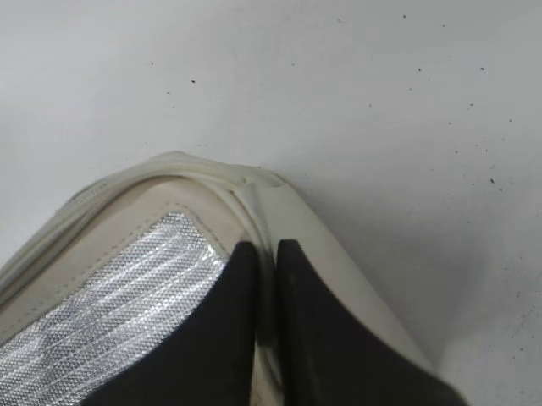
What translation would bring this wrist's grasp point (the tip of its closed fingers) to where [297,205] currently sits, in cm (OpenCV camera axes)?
(1.5, -1.5, 11.2)

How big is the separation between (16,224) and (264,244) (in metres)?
0.252

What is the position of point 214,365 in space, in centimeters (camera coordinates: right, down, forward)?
(-0.9, 2.7, 6.4)

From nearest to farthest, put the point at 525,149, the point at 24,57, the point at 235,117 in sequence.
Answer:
the point at 525,149
the point at 235,117
the point at 24,57

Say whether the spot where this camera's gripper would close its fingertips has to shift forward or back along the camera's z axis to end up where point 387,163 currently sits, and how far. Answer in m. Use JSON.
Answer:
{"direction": "forward", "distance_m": 0.103}

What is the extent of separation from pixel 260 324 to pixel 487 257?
0.149m

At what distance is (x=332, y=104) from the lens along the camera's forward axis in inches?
9.06

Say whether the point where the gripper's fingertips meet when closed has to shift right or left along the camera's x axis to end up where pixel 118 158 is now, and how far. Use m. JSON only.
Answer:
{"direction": "left", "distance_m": 0.099}

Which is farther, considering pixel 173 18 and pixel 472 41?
pixel 173 18

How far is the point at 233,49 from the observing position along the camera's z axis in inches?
9.61

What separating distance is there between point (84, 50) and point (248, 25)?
113 millimetres

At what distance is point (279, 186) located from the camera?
0.237m

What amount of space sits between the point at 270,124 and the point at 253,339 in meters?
0.159

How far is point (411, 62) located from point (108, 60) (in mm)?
185

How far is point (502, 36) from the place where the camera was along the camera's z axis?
20.5cm

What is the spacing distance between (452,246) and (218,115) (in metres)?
0.150

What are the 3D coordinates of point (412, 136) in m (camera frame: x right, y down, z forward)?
(0.074, -0.027, 0.220)

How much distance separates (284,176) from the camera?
0.788ft

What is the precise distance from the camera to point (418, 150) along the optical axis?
0.219m

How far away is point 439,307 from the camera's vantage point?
0.222 meters

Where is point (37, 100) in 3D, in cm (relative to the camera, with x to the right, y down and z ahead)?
(-16.0, -6.0, 28.5)

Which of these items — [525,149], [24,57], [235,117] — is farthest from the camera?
[24,57]

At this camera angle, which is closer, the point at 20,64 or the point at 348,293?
the point at 348,293

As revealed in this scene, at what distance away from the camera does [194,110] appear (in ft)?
0.832

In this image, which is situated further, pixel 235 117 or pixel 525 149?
pixel 235 117

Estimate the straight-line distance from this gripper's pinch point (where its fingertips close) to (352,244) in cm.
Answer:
12.0

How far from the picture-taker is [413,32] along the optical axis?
216 millimetres
